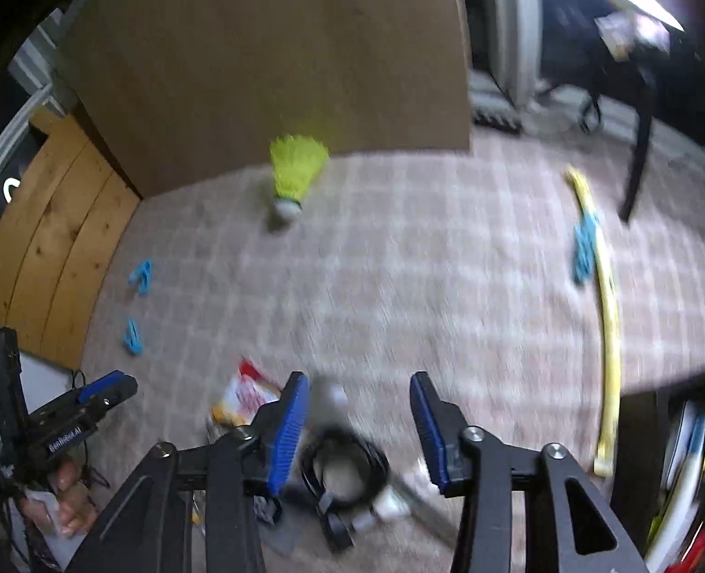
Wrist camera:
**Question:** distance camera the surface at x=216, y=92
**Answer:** approx. 24.8cm

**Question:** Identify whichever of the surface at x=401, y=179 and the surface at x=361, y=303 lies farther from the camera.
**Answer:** the surface at x=401, y=179

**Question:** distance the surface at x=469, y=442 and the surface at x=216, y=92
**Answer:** approx. 37.8cm

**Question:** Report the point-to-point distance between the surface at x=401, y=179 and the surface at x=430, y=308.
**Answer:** approx. 12.7cm

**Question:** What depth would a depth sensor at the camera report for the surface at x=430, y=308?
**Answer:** approx. 19.1cm

